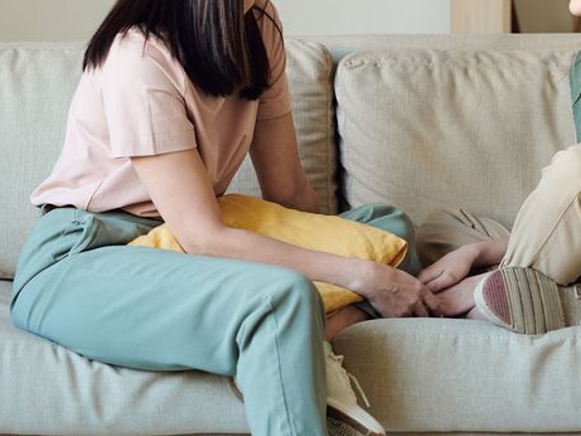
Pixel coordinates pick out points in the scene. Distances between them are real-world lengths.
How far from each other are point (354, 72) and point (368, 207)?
0.35 meters

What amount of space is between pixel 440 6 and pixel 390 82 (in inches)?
75.0

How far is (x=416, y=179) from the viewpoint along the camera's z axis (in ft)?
7.87

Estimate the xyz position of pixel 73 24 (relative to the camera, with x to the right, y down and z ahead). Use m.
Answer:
(-0.59, -0.52, 4.13)

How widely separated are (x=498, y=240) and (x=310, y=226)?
308 mm

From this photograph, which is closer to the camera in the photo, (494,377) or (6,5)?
(494,377)

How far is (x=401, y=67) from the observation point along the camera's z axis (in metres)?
2.47

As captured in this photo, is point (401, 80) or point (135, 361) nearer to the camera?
point (135, 361)

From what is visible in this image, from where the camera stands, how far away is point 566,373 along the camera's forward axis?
183 centimetres

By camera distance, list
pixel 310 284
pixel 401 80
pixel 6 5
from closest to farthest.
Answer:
pixel 310 284 → pixel 401 80 → pixel 6 5

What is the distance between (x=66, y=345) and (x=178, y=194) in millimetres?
234

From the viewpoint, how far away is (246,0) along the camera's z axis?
204 centimetres

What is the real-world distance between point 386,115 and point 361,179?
0.11m

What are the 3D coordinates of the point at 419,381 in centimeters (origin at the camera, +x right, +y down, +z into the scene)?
(16, 20, 183)

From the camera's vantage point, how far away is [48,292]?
190cm

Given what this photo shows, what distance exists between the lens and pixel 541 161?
241cm

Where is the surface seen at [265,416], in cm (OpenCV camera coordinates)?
(-3, 22, 168)

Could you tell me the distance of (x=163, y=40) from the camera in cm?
195

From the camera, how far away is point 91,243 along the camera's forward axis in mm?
1958

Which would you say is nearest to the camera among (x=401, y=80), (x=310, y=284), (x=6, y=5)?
(x=310, y=284)

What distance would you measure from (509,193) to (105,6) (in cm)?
203

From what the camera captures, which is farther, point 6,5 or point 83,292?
point 6,5

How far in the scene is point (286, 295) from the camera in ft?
5.61
